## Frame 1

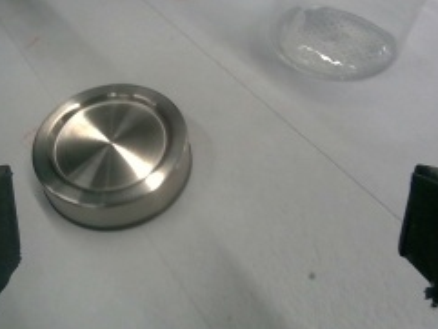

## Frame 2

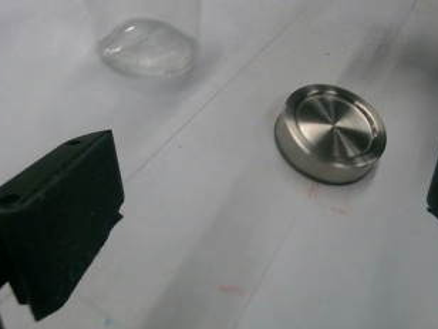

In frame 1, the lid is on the left.
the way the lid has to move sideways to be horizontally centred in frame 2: left.
